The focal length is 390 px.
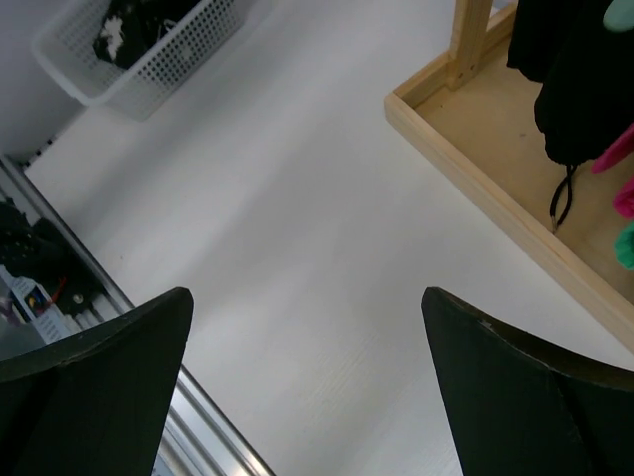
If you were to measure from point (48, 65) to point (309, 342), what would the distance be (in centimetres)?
63.1

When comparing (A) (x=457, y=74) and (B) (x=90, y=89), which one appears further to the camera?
(B) (x=90, y=89)

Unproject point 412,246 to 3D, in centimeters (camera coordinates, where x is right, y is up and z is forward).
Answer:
(12.3, -1.1, 50.6)

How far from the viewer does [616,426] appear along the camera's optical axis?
0.183ft

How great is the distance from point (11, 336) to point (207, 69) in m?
0.55

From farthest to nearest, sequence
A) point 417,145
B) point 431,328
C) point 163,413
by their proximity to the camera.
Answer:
point 417,145
point 431,328
point 163,413

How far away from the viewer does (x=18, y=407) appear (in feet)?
0.20

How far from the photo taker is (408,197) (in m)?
0.53

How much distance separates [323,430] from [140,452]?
0.39 m

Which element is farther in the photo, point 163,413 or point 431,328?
point 431,328

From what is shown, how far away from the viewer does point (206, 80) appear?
692 mm

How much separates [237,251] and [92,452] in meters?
0.48

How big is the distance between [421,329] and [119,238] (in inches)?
18.81

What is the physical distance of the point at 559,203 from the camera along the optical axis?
0.48 metres

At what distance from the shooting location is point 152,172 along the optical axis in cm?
65.0

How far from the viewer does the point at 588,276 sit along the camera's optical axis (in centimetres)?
40.9

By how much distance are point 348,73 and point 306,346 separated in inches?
16.69

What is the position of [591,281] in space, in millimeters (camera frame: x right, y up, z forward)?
(287, -46, 406)

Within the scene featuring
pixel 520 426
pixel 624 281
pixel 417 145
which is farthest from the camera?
pixel 417 145

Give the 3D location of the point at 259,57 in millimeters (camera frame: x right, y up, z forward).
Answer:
(-100, 314, 681)

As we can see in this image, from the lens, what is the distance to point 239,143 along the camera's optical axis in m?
0.63

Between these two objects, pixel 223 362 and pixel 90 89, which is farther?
pixel 90 89

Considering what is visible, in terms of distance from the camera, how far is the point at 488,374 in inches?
3.77
